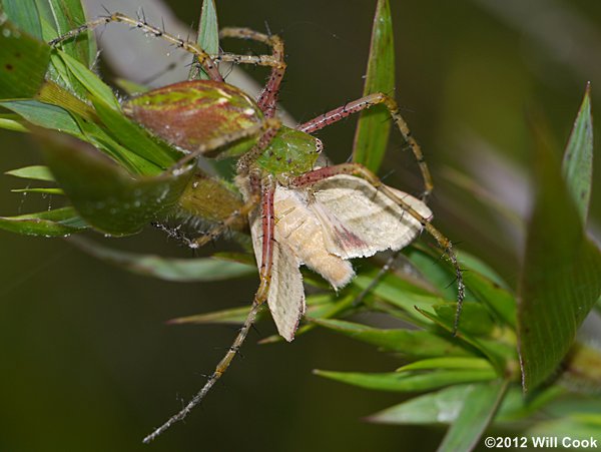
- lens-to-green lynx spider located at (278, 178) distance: 9.3 centimetres
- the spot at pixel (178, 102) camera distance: 8.4 centimetres
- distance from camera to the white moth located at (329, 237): 8.8 centimetres
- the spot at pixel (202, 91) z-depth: 8.5 centimetres
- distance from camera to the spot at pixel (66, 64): 7.8 centimetres
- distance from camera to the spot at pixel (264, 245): 8.5 centimetres
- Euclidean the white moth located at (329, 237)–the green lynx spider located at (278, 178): 0.9 centimetres
